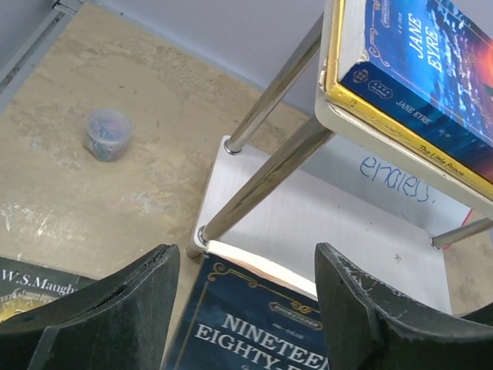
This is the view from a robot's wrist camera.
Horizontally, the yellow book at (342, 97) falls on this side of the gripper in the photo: right
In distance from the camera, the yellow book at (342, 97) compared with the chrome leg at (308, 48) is closer.
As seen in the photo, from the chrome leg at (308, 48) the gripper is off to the left.
